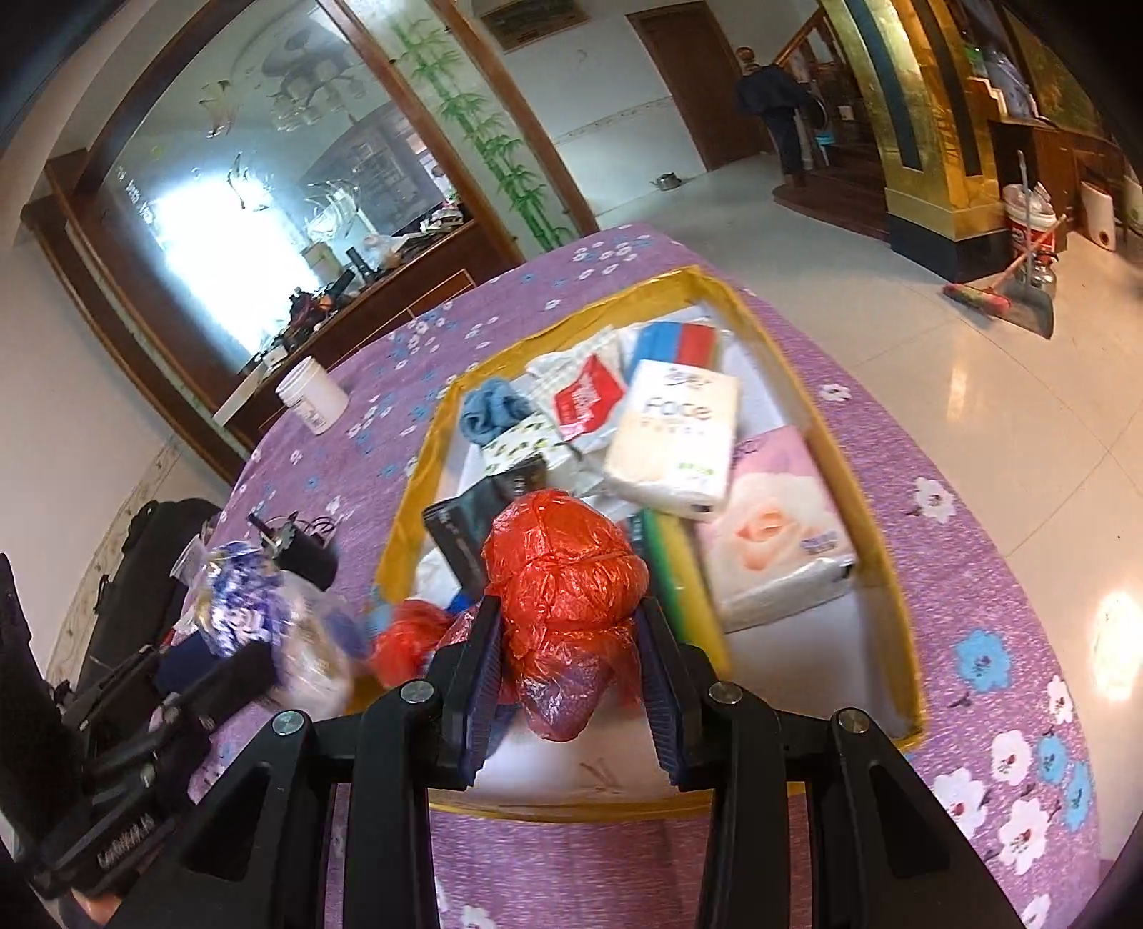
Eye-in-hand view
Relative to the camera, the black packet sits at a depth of twenty centimetres.
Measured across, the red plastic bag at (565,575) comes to four centimetres.
